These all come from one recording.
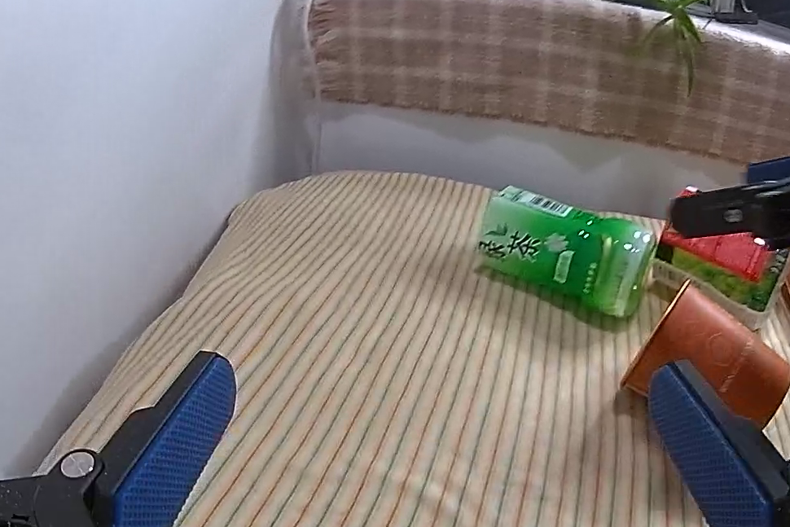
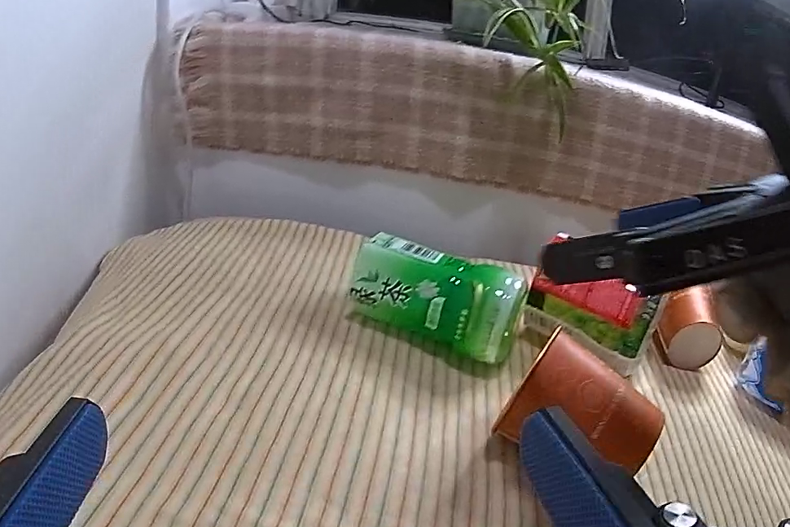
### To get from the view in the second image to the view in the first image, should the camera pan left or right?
left

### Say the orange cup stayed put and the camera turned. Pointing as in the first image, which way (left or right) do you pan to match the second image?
right

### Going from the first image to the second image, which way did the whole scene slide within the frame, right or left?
left

